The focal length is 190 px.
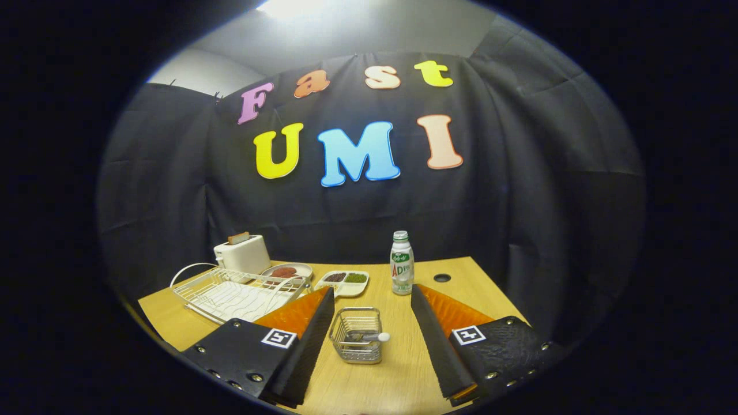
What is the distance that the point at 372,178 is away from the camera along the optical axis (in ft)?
2.568

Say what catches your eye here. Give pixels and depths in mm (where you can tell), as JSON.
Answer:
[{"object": "white toaster", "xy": [243, 253], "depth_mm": 544}, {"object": "white wire dish rack", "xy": [231, 294]}, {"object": "wooden table", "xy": [397, 369]}, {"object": "small bottle", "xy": [401, 262], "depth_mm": 448}, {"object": "divided tray", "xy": [346, 280], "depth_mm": 560}, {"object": "small wire basket", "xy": [356, 334]}]

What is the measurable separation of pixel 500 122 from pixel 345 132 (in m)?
0.735

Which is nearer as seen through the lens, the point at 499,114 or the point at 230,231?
the point at 499,114

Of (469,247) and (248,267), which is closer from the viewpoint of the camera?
(248,267)

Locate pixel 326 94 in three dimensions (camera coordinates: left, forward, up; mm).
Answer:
(247, 756, 711)

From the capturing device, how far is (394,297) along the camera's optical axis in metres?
0.464

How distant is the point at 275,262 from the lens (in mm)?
756

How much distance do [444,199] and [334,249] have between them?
549 millimetres

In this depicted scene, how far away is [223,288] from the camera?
1.439 ft

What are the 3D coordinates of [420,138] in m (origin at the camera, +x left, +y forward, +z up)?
(-0.202, 0.744, 0.382)

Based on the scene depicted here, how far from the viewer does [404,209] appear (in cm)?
78.3

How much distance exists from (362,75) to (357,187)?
70.6 centimetres

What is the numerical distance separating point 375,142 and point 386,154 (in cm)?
7.9

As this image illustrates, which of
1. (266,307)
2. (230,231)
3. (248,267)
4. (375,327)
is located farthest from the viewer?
(230,231)

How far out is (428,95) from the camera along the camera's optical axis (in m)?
0.712

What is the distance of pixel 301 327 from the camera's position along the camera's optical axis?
80 mm

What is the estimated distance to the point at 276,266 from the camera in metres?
0.650
